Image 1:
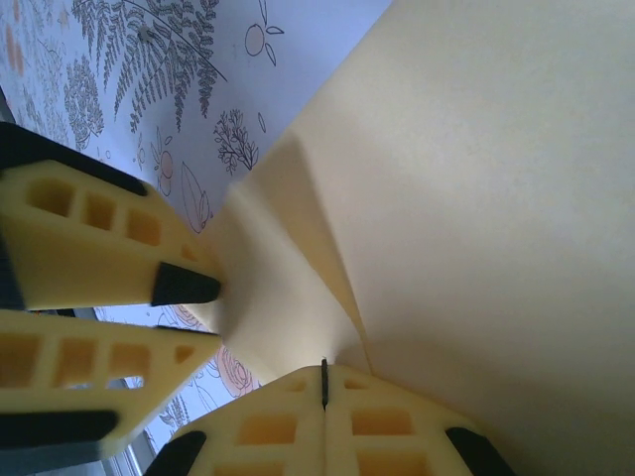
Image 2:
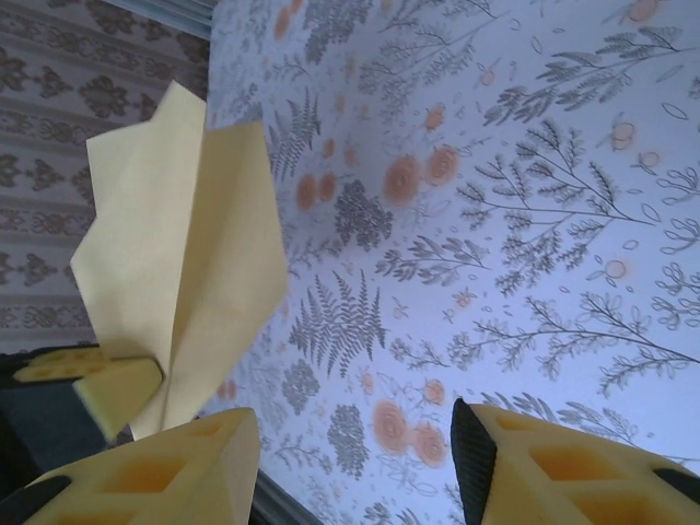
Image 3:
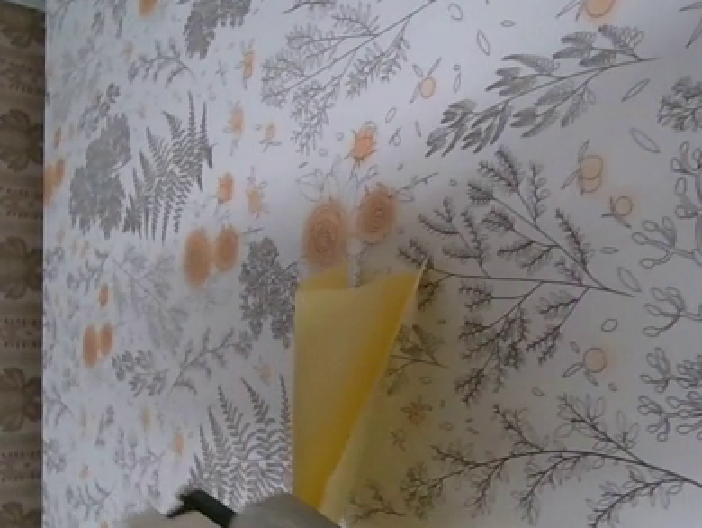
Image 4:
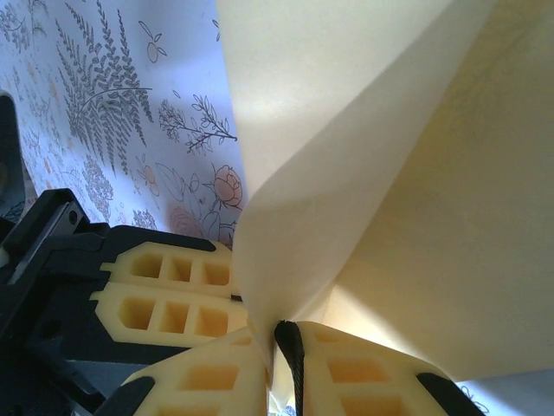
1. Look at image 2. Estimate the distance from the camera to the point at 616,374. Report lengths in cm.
20.9 cm
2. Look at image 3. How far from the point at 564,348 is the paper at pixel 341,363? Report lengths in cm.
10.5 cm
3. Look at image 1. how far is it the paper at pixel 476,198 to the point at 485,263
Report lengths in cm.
1.1 cm
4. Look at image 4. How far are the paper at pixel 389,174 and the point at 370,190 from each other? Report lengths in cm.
0.6 cm
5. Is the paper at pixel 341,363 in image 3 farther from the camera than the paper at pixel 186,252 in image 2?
Yep
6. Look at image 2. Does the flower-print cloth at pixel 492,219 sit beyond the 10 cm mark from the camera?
Yep
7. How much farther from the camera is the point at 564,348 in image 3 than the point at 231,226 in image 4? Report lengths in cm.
11.2 cm
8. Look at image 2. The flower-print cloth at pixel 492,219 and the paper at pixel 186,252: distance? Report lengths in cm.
18.3 cm
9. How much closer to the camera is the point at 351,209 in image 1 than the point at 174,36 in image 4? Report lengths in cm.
4.0 cm
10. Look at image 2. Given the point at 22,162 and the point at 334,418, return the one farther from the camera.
The point at 22,162
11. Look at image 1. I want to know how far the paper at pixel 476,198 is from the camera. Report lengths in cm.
6.5 cm
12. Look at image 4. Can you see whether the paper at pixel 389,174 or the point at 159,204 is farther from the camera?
The point at 159,204
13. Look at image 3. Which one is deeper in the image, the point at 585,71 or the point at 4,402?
The point at 4,402
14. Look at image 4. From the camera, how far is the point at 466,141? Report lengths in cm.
6.6 cm
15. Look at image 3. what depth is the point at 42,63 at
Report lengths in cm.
85.0 cm
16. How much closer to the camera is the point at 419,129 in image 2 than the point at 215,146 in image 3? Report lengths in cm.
15.4 cm
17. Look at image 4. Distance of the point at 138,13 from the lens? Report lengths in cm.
13.7 cm
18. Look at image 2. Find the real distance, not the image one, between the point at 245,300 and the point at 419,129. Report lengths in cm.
19.3 cm
